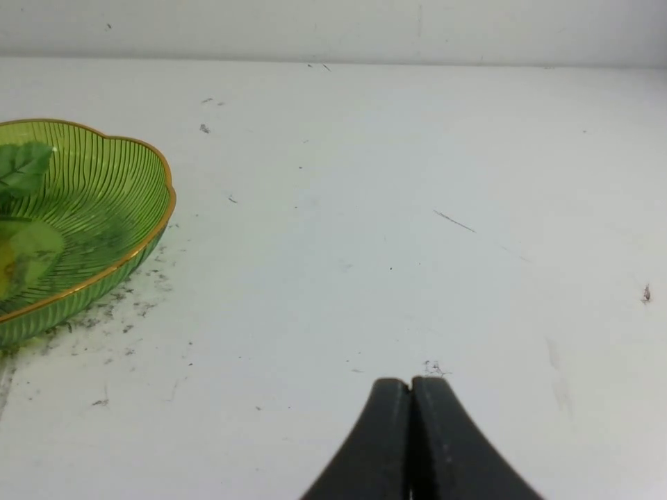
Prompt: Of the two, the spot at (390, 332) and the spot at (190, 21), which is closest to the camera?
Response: The spot at (390, 332) is closer.

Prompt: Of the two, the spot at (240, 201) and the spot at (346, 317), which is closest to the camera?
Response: The spot at (346, 317) is closer.

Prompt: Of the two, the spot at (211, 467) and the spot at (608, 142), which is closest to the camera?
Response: The spot at (211, 467) is closer.

